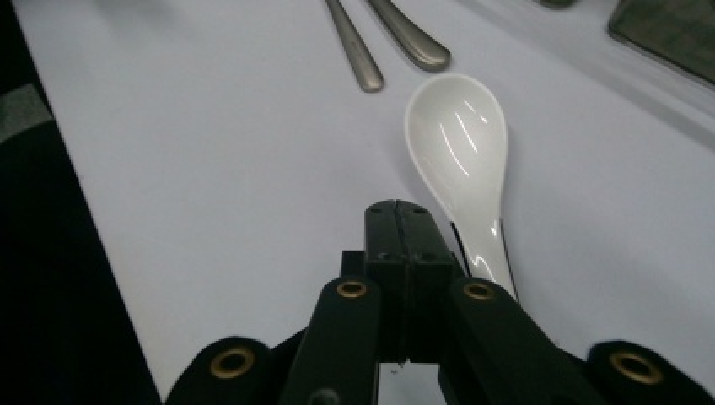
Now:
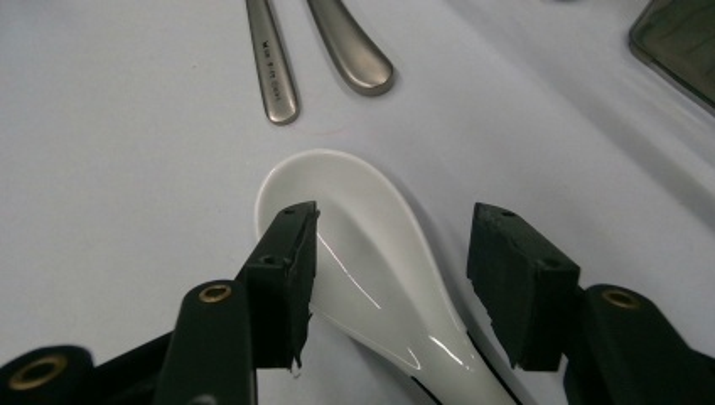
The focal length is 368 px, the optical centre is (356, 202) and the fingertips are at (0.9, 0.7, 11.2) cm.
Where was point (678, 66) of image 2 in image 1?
[645, 41]
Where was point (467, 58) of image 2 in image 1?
[499, 45]
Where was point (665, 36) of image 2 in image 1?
[633, 24]
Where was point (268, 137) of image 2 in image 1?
[365, 101]
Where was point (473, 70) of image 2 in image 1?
[504, 52]
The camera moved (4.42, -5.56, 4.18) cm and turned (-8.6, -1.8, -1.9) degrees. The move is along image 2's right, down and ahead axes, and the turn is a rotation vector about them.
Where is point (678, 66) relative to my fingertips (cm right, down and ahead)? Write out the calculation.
Same point in image 1: (645, 41)
Lens distortion: small
Corrected for the turn = (645, 41) rotated by (8.6, 1.8, 1.9) degrees = (696, -24)
Disparity in y = -24 - 66 = -90 px
Pixels from centre = -24 - 202 = -226 px
Depth = (focal length × move down - pixels from centre × move ahead) / disparity = (368 × (-5.56) - (-226) × 4.18) / (-90) = (-2046.08 - (-944.68)) / (-90) = -1101.4 / (-90) = 12.2 cm
Right of the camera ≈ 10.8 cm
Down from the camera ≈ -4.6 cm
From the fingertips = (right, down, depth) - fingertips = (10.8, -4.6, 12.2) - (0.9, 0.7, 11.2) = (9.9, -5.3, 1.0) cm
Would the fingertips close on that exact spot? no
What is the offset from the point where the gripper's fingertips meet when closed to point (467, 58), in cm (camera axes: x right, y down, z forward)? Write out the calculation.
Same point in image 1: (499, 45)
Lens distortion: small
Corrected for the turn = (499, 45) rotated by (8.6, 1.8, 1.9) degrees = (531, -22)
Disparity in y = -22 - 58 = -80 px
Pixels from centre = -22 - 202 = -224 px
Depth = (focal length × move down - pixels from centre × move ahead) / disparity = (368 × (-5.56) - (-224) × 4.18) / (-80) = (-2046.08 - (-936.32)) / (-80) = -1109.76 / (-80) = 13.9 cm
Right of the camera = (x - centre x) × depth / focal length = (467 - 356) × 13.9 / 368 = 4.2 cm
Down from the camera = (y - centre y) × depth / focal length = (58 - 202) × 13.9 / 368 = -5.4 cm
From the fingertips = (right, down, depth) - fingertips = (4.2, -5.4, 13.9) - (0.9, 0.7, 11.2) = (3.3, -6.1, 2.7) cm
Would the fingertips close on that exact spot? no
